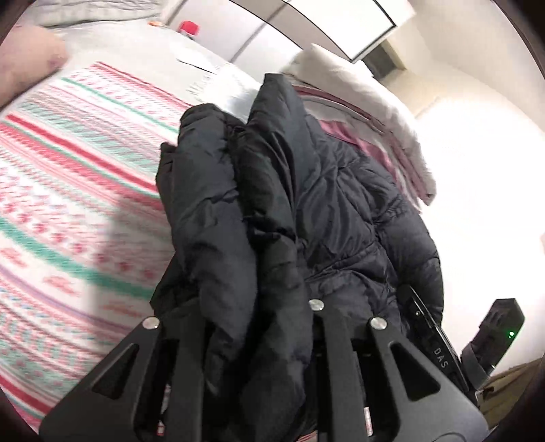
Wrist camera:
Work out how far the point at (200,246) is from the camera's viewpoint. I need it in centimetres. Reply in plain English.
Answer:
The distance between the lens and the point at (200,246) is 8.7 centimetres.
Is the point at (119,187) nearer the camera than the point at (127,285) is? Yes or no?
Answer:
no
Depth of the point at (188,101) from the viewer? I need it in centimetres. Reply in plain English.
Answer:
Along the camera's viewing axis, the point at (188,101) is 47.0 centimetres out.
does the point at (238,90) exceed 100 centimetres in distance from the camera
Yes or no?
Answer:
no
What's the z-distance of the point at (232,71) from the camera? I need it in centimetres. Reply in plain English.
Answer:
The z-distance from the camera to the point at (232,71) is 96.7 centimetres.
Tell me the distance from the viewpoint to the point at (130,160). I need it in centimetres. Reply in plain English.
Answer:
From the lens, the point at (130,160) is about 26.2 centimetres away.
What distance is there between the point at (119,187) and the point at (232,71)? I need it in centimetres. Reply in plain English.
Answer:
Measured point to point, the point at (119,187) and the point at (232,71) are 106.5 centimetres apart.
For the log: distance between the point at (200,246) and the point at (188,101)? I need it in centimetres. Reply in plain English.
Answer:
Straight-line distance, the point at (200,246) to the point at (188,101): 52.3 centimetres.
